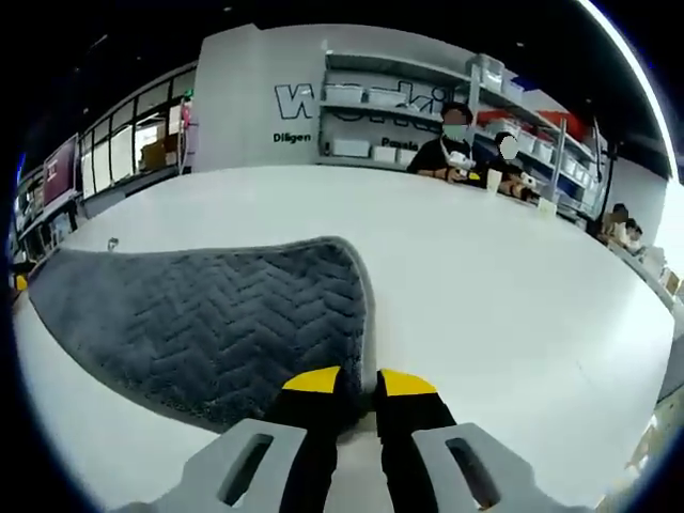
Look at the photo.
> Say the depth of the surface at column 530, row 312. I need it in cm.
18.3 centimetres
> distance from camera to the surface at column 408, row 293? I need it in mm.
237 millimetres
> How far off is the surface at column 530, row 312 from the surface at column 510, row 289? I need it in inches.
1.9 inches
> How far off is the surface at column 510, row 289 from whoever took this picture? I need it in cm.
22.7 centimetres
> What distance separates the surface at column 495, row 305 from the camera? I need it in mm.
204 millimetres
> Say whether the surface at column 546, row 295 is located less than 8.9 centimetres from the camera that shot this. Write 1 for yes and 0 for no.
0
